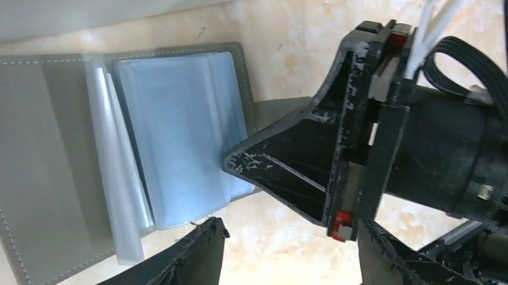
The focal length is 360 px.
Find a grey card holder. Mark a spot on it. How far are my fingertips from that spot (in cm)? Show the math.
Where the fingertips would meet: pixel (290, 227), depth ≈ 14.9 cm
Grey card holder: pixel (18, 101), depth ≈ 17.4 cm
Forward = object depth − fingertip depth = 17.4 − 14.9 = 2.5 cm
Right of the fingertips ≈ -13.3 cm
Down from the fingertips ≈ -5.8 cm
Straight-line distance = √(forward² + right² + down²) = √(2.5² + (-13.3)² + (-5.8)²) = 14.7 cm
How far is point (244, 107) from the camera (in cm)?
24.7
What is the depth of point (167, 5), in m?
0.19
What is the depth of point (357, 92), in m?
0.15
